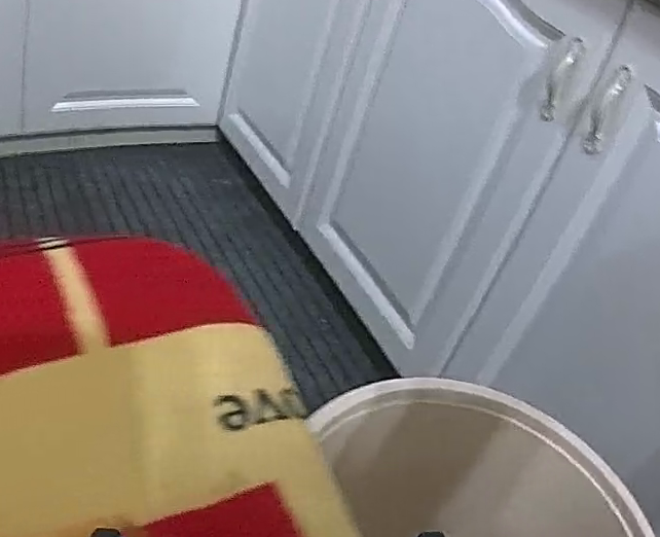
From the camera, the point at 284,300 is more distant than the point at 254,471 by nine hundred one millimetres.
Taking depth into account, the point at 93,57 and the point at 392,481 are one thousand one hundred sixty-one millimetres apart.
The estimated distance from the point at 333,384 to the point at 377,75 is four hundred ninety-four millimetres.
The distance between the lens and the point at 377,75 is nine hundred sixty-two millimetres.
The point at 148,140 has a depth from the camera of one thousand four hundred forty-two millimetres.
The point at 392,481 lies at roughly four hundred nineteen millimetres from the camera.
Between the point at 333,384 and the point at 93,57, the one lying at greater depth is the point at 93,57.
